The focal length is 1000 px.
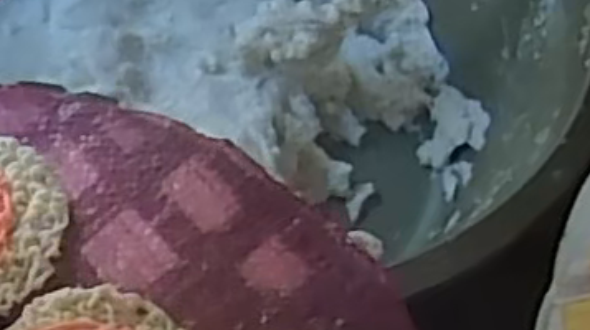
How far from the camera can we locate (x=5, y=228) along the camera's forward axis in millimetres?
373

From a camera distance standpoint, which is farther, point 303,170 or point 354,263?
point 303,170

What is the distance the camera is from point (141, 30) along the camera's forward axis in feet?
1.951

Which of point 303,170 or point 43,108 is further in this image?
point 303,170

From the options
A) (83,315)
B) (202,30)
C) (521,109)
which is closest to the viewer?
(83,315)

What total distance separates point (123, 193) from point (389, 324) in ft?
0.377

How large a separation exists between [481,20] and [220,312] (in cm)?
31.0

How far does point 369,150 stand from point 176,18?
14.7 centimetres

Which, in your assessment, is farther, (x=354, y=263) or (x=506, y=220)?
(x=506, y=220)

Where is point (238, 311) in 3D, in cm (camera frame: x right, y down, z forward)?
(-2.1, 5.5, 37.7)

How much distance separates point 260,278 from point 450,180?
10.31 inches

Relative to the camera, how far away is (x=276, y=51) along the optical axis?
59.3 cm

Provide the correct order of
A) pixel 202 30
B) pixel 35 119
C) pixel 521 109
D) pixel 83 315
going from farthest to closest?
1. pixel 202 30
2. pixel 521 109
3. pixel 35 119
4. pixel 83 315

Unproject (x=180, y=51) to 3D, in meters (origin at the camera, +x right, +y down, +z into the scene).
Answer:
(-0.068, -0.068, 0.595)

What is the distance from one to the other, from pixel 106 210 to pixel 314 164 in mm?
241

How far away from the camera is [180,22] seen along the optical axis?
1.992ft

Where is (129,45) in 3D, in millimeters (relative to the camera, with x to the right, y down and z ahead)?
(-97, -71, 583)

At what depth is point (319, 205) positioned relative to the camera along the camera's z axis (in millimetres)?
616

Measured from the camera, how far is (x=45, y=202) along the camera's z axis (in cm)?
38.3

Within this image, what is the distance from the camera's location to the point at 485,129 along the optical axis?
0.598 meters

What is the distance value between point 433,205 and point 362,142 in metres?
0.061

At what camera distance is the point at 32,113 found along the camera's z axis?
0.404m

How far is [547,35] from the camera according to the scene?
539 mm
